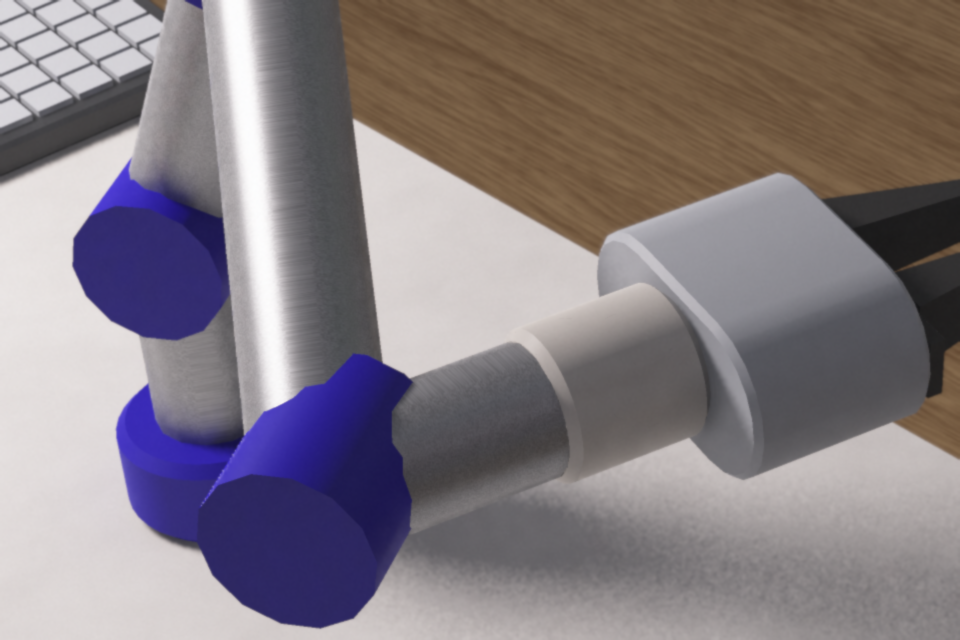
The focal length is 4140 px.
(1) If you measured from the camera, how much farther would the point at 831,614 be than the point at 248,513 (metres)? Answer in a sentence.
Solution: The difference in camera distance, the point at 831,614 minus the point at 248,513, is 0.22 metres.
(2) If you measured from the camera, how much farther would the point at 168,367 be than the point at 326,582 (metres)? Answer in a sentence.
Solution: The difference in camera distance, the point at 168,367 minus the point at 326,582, is 0.26 metres.
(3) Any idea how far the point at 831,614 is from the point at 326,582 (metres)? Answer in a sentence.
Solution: The real-world distance between the point at 831,614 and the point at 326,582 is approximately 0.27 metres.
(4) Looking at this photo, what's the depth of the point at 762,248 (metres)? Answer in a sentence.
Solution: The point at 762,248 is at a depth of 1.24 metres.
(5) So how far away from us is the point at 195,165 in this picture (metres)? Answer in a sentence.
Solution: In camera coordinates, the point at 195,165 has a depth of 1.38 metres.
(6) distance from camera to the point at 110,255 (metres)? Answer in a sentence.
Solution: In this image, the depth of the point at 110,255 is roughly 1.41 metres.
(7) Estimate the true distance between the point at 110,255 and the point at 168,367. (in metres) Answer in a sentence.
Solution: From the point at 110,255 to the point at 168,367 it is 0.05 metres.
